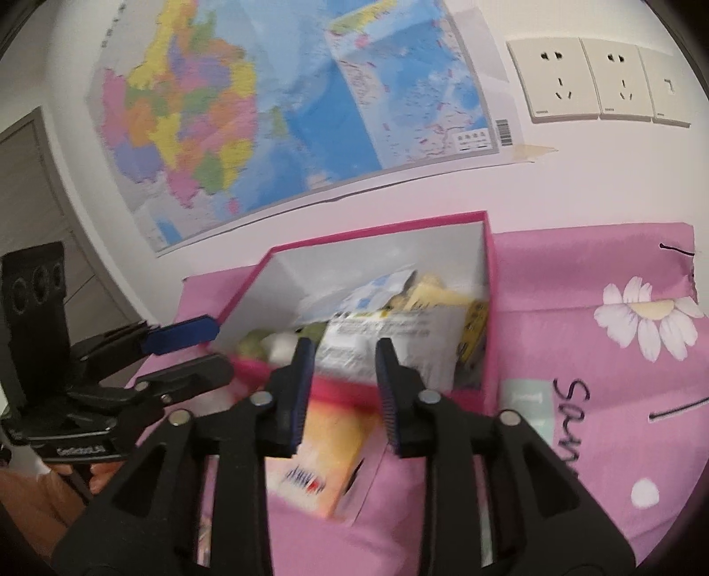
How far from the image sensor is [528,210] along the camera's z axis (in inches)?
9.76

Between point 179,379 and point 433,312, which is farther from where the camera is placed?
point 433,312

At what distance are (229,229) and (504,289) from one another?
462mm

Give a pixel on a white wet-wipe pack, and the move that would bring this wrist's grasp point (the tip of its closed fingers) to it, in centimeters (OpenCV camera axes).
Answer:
(423, 342), offset (5.6, 1.0, 5.9)

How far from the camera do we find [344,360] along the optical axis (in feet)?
0.700

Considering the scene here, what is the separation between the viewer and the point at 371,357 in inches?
8.00

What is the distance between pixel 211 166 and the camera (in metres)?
0.398

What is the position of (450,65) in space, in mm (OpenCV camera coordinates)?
(103, -207, 190)

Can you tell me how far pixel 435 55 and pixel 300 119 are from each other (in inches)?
6.99

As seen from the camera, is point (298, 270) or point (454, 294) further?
point (298, 270)

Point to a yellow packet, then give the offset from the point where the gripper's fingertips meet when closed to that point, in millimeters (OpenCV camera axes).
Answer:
[442,297], offset (79, -21, 82)

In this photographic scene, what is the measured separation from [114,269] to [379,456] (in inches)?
63.39

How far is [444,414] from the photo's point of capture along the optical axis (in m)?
0.066

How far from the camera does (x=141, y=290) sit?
1.104m

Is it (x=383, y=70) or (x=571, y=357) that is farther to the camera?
(x=383, y=70)

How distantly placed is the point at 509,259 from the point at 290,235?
1.045 ft

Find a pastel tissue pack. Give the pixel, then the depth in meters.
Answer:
[319, 461], 0.156 meters

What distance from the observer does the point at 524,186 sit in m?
0.235

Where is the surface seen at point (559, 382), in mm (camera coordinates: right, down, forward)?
(183, 89, 165)

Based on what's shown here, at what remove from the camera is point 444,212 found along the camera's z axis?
0.981 ft
